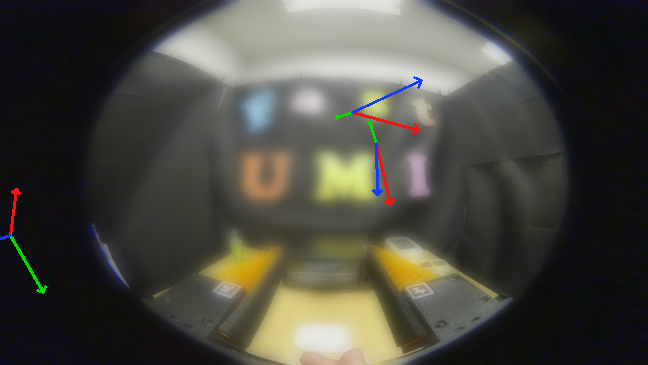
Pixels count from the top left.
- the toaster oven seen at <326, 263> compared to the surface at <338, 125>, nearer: the toaster oven seen at <326, 263>
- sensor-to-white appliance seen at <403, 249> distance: 53.8 centimetres
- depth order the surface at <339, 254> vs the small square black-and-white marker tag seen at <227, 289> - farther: the surface at <339, 254>
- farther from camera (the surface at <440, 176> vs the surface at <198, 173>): the surface at <440, 176>
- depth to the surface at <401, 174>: 89.9 centimetres
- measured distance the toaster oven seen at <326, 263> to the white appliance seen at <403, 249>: 29.9 centimetres
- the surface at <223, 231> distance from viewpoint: 85.0 centimetres
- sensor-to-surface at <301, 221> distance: 84.6 centimetres
